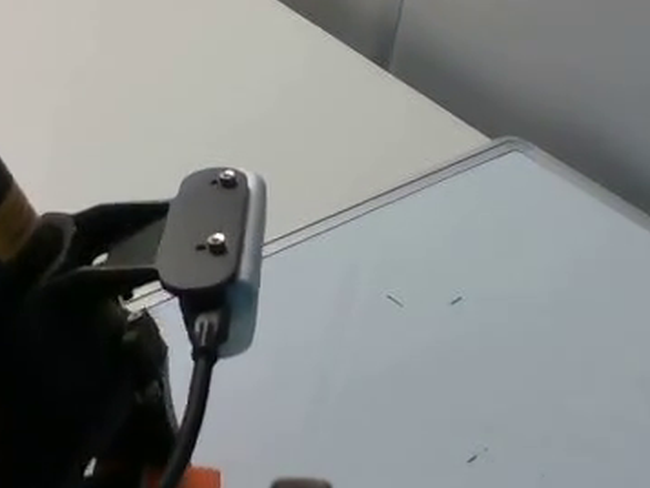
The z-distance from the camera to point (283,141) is 33.7 in.
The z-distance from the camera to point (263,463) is 23.1 in.
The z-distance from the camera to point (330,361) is 25.9 in.
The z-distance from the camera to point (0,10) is 37.7 in.
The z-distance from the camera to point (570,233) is 31.6 in.
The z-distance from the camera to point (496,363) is 26.7 in.
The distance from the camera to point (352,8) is 41.6 in.
